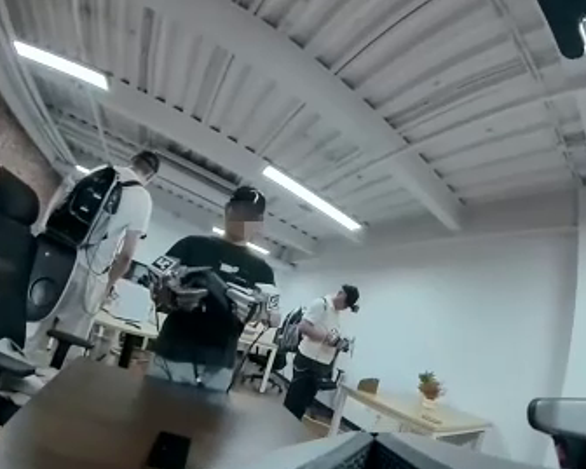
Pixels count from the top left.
The spot at [508, 164] is how far from the spot at [450, 288]? Report lengths in metres. Just the number.
1.4

Does the spot at [508, 164] sit beyond the 3m mark from the camera? Write 1 for yes and 0 for no.
0

I'm wondering how far the spot at [372, 129] is from the spot at [440, 300]. Report lengths in metres. Just the number.
1.8

Tell me: the spot at [524, 164] or the spot at [450, 288], which is nearer the camera?
spot at [524, 164]

Judging from the image, how far is the spot at [344, 358] from the spot at [377, 93]? Report lengths in metres. Just the number.
3.1

How much distance separates the camera from the spot at [440, 300]? Report lengths in metres. Just the number.
2.4

Say whether the spot at [377, 93] is located less than 3m from the camera that shot this. Write 1 for yes and 0 for no.
1

